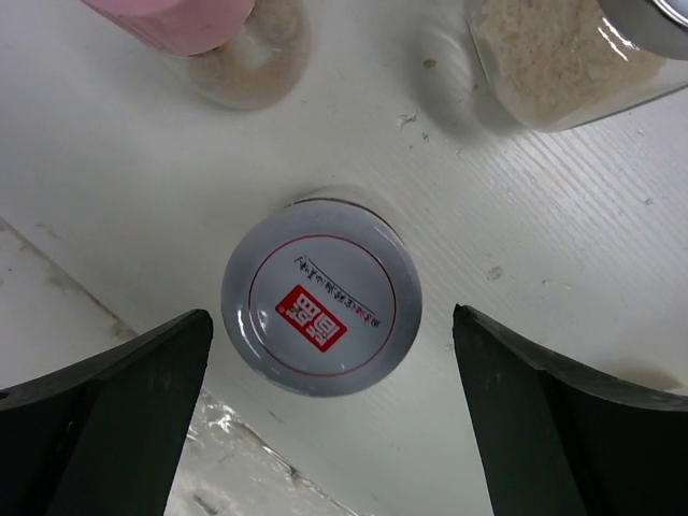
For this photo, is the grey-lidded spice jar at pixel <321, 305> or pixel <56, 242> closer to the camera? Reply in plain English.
Depth-wise, of the grey-lidded spice jar at pixel <321, 305> and pixel <56, 242>, the nearer is the grey-lidded spice jar at pixel <321, 305>.
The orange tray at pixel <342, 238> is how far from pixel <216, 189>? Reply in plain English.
This image doesn't seem to have an orange tray in it.
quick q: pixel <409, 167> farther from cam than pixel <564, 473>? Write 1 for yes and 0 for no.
1
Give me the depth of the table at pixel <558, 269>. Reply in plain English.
The scene depth at the table at pixel <558, 269> is 21.9 centimetres.
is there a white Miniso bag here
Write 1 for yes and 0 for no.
0
